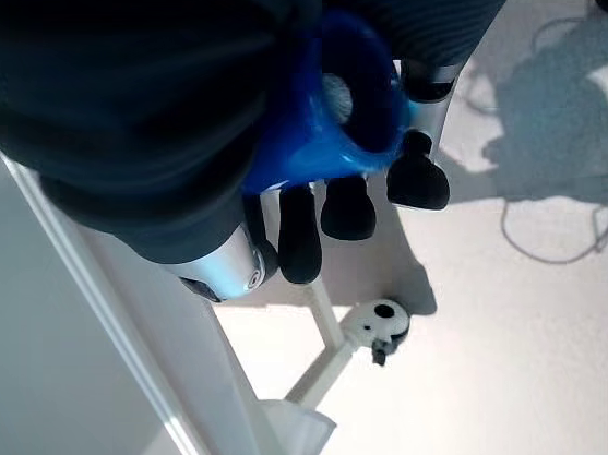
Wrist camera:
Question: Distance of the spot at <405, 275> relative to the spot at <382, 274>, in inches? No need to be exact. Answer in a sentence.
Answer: A straight line from the spot at <382, 274> to the spot at <405, 275> would be 2 inches long.

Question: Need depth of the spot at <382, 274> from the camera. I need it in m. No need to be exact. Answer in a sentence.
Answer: Relative to the camera, the spot at <382, 274> sits at a depth of 0.73 metres.

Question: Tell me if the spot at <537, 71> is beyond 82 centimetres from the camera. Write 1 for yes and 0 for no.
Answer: 0

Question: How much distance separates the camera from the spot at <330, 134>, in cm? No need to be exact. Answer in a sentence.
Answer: Seen from the camera, the spot at <330, 134> lies at a depth of 8 centimetres.

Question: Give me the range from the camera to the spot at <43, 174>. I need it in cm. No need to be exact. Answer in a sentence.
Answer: The spot at <43, 174> sits 6 centimetres from the camera.

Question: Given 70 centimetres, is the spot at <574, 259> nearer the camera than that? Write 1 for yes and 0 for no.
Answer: 1

